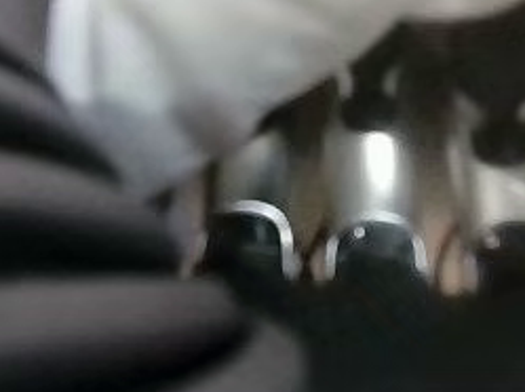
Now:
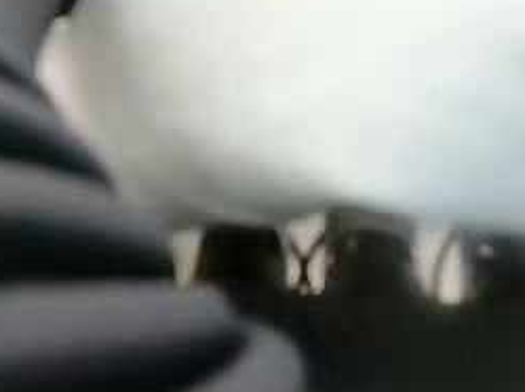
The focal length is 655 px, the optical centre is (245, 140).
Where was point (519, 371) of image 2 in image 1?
on the gripper
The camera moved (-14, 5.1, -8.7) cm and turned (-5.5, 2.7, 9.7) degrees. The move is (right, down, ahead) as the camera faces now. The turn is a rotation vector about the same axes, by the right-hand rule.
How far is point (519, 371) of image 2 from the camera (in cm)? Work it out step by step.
Match in image 1: it moves with the camera, so can't triangulate
Depth by eye ≈ 7.5 cm
